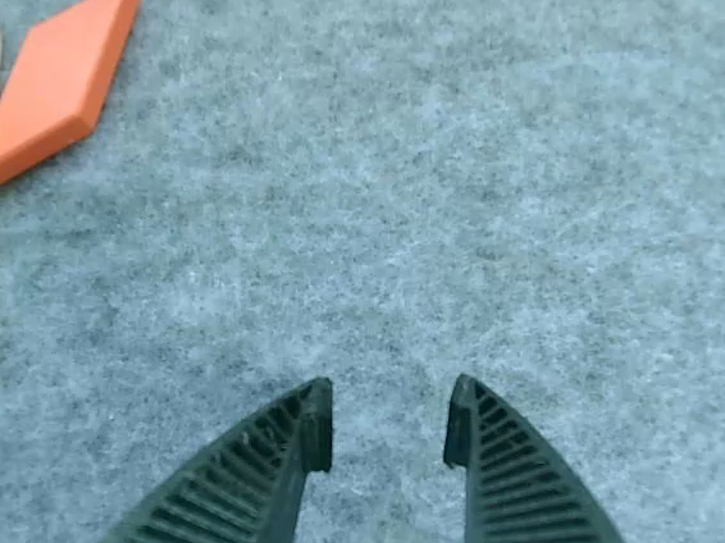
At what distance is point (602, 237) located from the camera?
0.502 feet

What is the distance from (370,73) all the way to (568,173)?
6.4 cm

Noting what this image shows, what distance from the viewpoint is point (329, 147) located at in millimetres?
166

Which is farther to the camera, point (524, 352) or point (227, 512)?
point (524, 352)

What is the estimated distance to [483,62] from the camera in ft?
0.561

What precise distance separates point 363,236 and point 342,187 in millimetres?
16

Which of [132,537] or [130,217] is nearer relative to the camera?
[132,537]

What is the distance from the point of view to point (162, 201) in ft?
0.538

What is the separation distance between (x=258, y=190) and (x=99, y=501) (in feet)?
0.294

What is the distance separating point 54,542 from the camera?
140mm

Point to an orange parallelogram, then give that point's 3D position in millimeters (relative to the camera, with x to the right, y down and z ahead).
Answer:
[60, 82], at (-85, -53, 167)

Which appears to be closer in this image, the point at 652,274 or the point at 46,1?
the point at 652,274

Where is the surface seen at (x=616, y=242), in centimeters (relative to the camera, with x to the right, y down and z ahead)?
(6.7, -0.8, 15.2)

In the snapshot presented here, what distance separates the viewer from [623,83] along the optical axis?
166 millimetres

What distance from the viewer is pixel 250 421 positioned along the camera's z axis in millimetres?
111

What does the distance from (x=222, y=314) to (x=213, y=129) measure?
2.18 inches

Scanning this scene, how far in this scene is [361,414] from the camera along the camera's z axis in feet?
0.473

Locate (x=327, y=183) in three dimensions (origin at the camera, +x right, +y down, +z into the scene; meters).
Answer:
(-0.010, -0.025, 0.163)
